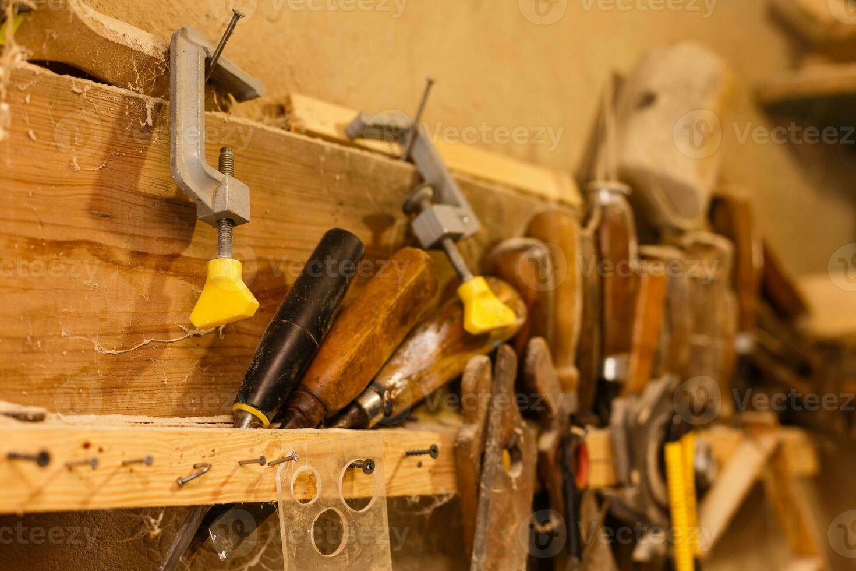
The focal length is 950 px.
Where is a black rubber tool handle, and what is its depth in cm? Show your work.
Position in the image: (300, 324)
Opposite edges: (237, 418), (350, 233)
Span in pixels = √((350 − 237)² + (418 − 233)²) = 217 px
Physical span ≈ 12.7 cm
Depth = focal length × physical span / span in pixels = 950 × 12.7 / 217 = 55.6 cm
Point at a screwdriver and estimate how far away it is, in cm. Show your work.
Position in the image: (344, 366)
Opposite edges: (216, 550), (424, 253)
Span in pixels = √((424 − 216)² + (550 − 253)²) = 363 px
Physical span ≈ 22.3 cm
Depth = focal length × physical span / span in pixels = 950 × 22.3 / 363 = 58.4 cm
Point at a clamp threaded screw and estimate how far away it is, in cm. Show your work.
Position in the image: (225, 222)
Opposite edges: (223, 257), (227, 146)
Span in pixels = √((227 − 223)² + (257 − 146)²) = 111 px
Physical span ≈ 6.1 cm
Depth = focal length × physical span / span in pixels = 950 × 6.1 / 111 = 52.2 cm
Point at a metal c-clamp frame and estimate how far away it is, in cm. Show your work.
Position in the image: (203, 177)
Opposite edges: (193, 28), (226, 321)
Span in pixels = √((226 − 193)² + (321 − 28)²) = 295 px
Physical span ≈ 16.3 cm
Depth = focal length × physical span / span in pixels = 950 × 16.3 / 295 = 52.5 cm
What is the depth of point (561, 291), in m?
0.73
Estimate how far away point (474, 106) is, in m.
0.81
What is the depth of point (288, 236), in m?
0.61
